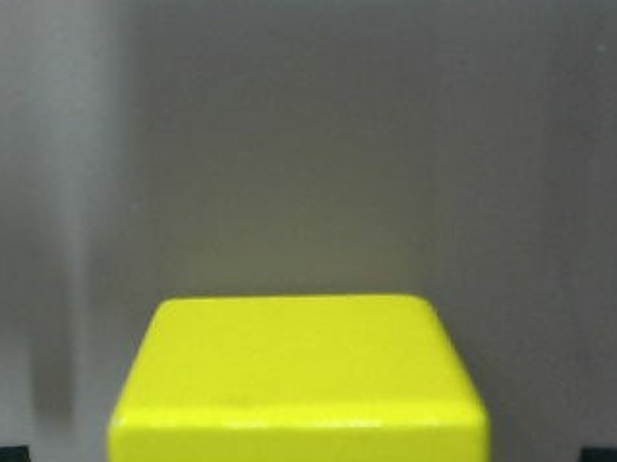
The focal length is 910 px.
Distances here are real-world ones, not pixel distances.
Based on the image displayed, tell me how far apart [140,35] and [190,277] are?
1.78 inches

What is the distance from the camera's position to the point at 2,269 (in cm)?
16.6

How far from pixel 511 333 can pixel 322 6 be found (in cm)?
6.9

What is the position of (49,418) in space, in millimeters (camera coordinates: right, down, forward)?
(-50, 36, 174)

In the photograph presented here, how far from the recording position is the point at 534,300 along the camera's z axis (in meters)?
0.171

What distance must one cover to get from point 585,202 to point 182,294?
0.074 m

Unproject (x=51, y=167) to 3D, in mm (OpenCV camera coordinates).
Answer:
(-47, -12, 161)

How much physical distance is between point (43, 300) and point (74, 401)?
0.021 meters

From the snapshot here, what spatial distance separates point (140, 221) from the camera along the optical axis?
16.4cm

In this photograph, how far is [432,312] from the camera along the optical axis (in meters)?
0.161

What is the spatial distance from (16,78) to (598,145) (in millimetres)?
104

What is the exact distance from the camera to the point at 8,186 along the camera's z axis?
0.162m

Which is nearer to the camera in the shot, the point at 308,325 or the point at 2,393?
the point at 308,325

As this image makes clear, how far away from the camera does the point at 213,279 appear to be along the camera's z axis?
0.549 feet

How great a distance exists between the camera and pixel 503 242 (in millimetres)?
168

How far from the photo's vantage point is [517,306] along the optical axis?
0.562 feet

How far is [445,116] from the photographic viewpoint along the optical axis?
0.161 meters

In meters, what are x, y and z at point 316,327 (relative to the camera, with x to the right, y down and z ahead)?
(0.001, 0.016, 0.151)

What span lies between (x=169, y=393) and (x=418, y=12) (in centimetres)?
7.8
